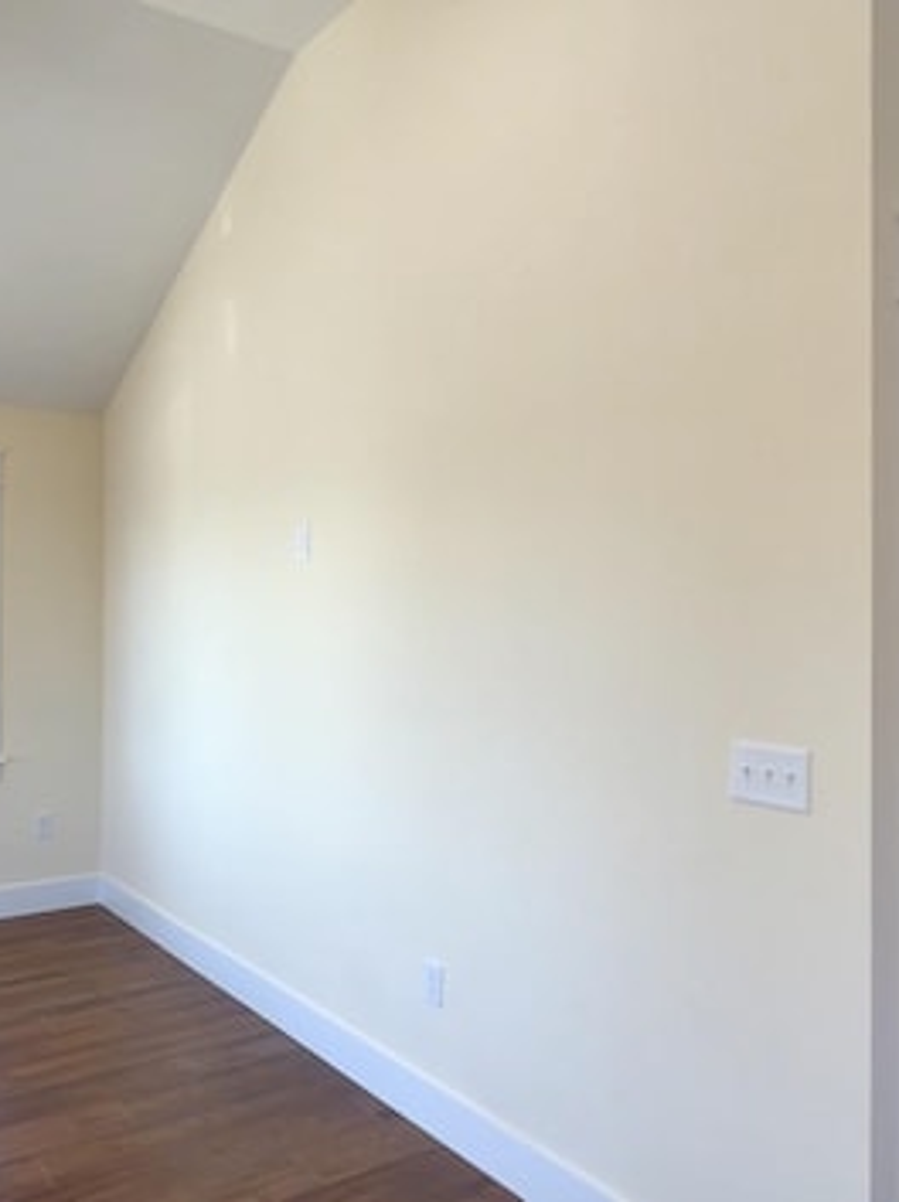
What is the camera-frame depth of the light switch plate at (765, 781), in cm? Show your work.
Edge pixels: (728, 777), (811, 777)
Real span parallel to the image plane: about 16.2 cm
Span in the image = 811 - 728 = 83 px
Focal length: about 1020 px
Depth = focal length * real span / span in the image = 1020 * 16.2 / 83 = 199.1 cm
